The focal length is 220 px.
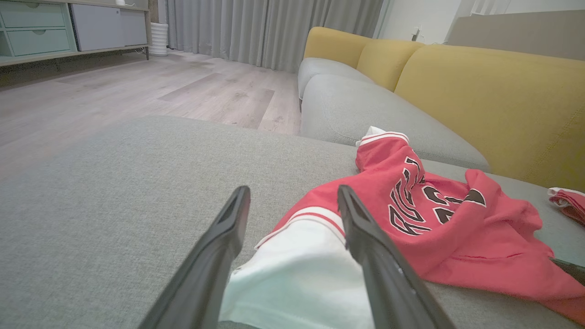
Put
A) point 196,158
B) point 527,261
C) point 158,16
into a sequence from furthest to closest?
point 158,16
point 196,158
point 527,261

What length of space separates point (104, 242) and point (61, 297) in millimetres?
47

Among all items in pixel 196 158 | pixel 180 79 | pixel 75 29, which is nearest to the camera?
pixel 196 158

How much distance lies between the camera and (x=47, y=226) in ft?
0.62

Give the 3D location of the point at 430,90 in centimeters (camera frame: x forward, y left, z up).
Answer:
(114.3, -71.9, 44.1)

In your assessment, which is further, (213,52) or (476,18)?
(213,52)

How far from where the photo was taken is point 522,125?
649mm

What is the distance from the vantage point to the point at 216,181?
0.892ft

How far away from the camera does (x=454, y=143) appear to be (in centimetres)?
69.5

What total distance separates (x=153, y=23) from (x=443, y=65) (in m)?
2.97

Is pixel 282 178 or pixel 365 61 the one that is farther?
pixel 365 61

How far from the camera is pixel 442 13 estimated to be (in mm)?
1650

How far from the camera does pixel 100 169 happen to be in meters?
0.26

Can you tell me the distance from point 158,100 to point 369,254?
69.33 inches

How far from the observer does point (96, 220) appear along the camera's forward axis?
7.89 inches

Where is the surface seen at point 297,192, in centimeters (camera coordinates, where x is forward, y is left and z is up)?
(27.9, -0.6, -2.2)

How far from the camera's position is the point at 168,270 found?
176 millimetres

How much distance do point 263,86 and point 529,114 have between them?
7.049ft

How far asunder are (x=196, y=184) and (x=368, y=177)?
0.19m

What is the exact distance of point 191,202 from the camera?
9.32 inches

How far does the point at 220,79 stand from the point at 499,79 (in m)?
2.18

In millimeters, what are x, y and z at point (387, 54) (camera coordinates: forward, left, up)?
(1761, -762, 967)

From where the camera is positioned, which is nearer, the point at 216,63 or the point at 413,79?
the point at 413,79
